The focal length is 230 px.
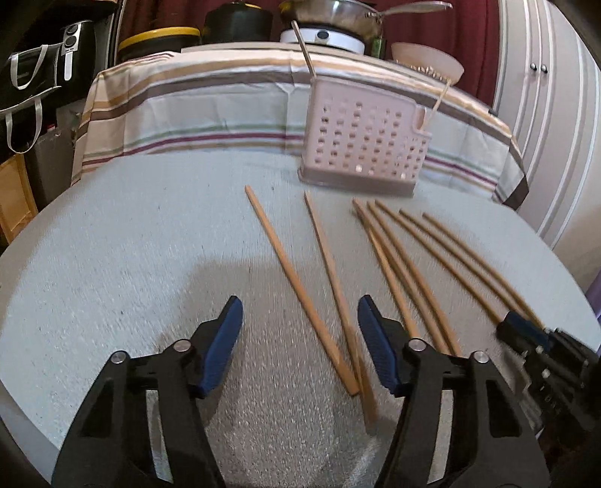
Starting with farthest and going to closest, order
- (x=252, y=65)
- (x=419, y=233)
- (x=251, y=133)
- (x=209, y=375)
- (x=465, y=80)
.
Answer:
1. (x=465, y=80)
2. (x=251, y=133)
3. (x=252, y=65)
4. (x=419, y=233)
5. (x=209, y=375)

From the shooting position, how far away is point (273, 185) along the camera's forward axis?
28.4cm

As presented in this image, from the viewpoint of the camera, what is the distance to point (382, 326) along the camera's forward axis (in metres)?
0.090

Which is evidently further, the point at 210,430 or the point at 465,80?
the point at 465,80

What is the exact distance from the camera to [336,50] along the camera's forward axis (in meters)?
0.407

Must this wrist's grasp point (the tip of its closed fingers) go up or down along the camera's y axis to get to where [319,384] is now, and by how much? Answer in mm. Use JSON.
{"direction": "down", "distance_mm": 41}

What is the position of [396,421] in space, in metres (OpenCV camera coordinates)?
(0.052, 0.097, 0.090)

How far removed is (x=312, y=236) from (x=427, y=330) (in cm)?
12.7

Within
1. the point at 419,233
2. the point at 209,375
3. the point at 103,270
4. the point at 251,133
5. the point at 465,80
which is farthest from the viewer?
the point at 465,80

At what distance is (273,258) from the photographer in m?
0.180

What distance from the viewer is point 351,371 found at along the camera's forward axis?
115 mm

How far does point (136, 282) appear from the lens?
0.139 m

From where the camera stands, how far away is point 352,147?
279mm

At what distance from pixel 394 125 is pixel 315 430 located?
0.325m

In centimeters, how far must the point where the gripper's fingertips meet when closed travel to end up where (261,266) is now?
5.3

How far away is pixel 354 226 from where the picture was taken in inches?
9.16

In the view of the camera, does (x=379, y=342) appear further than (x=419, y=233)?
No

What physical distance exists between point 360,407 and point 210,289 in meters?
0.119

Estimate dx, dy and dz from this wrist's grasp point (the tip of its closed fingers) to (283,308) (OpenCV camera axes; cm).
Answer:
(-1.1, 0.8, 1.4)

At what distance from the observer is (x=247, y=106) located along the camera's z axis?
0.421m

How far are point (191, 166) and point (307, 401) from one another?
0.340m

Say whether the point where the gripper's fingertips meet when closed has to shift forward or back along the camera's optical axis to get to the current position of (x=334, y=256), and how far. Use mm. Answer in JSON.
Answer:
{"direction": "forward", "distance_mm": 61}

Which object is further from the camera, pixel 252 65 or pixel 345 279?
pixel 252 65

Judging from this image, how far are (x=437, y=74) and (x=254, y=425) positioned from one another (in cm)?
74.4

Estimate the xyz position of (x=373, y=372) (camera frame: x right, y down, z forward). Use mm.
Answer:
(43, 76, 115)

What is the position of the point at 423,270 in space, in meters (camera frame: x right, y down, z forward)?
(0.114, 0.026, 0.191)

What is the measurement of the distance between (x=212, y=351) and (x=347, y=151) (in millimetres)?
277
